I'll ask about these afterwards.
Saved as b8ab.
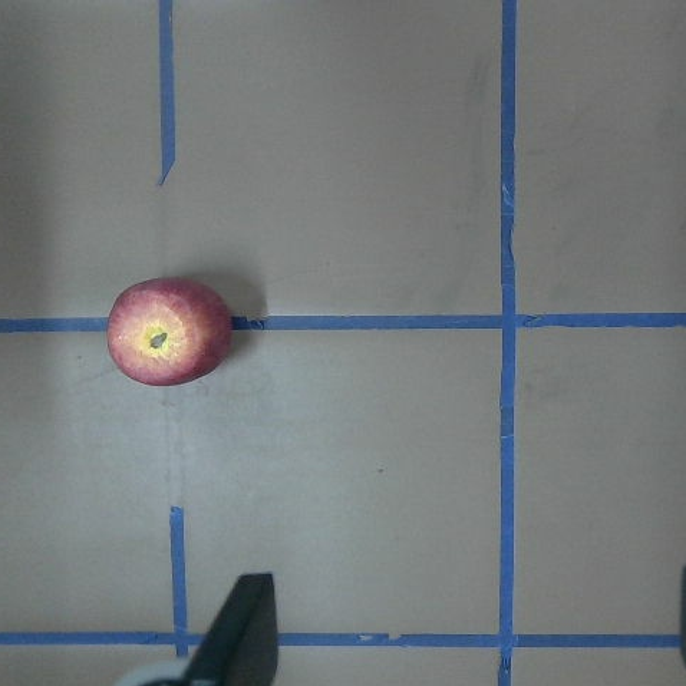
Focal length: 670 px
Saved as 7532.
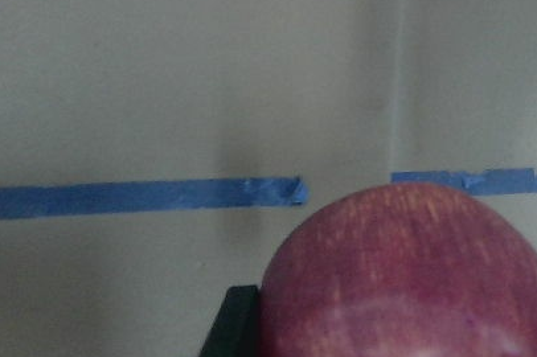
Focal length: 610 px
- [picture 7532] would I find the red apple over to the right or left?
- Right
